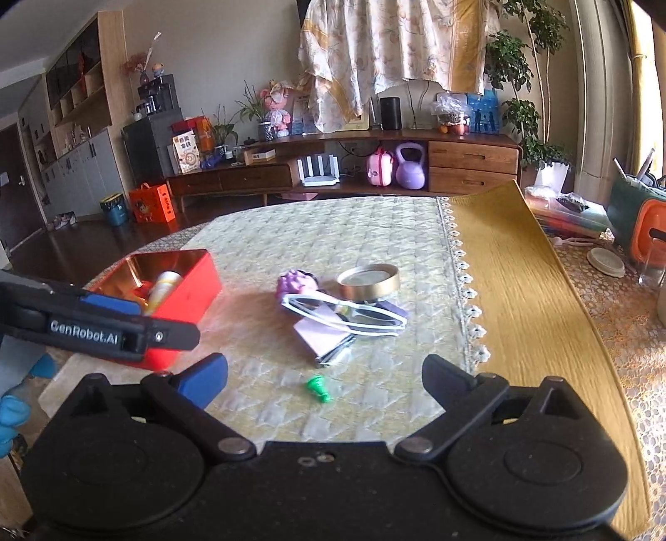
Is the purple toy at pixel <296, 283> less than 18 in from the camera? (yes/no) Yes
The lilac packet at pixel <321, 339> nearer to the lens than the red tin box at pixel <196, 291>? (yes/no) Yes
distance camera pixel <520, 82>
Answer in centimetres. 115.1
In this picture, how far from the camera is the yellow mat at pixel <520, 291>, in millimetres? 354
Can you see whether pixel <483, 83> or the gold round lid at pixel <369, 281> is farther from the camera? pixel <483, 83>
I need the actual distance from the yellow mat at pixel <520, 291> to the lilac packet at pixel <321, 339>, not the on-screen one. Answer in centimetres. 27.1
